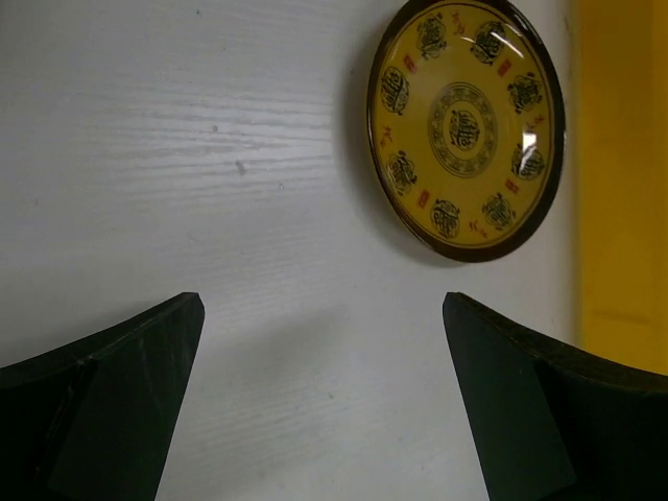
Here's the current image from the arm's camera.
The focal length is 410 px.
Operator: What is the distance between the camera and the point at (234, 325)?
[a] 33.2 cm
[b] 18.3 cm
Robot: b
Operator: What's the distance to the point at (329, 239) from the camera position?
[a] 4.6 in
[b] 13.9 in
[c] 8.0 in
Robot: c
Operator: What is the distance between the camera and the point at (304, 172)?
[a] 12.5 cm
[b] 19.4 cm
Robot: b
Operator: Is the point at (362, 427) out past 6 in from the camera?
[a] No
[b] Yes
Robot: b
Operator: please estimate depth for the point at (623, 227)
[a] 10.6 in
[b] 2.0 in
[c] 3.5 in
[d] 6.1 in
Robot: a
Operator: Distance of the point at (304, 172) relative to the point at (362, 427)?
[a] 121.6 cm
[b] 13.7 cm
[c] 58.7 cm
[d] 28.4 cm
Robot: b
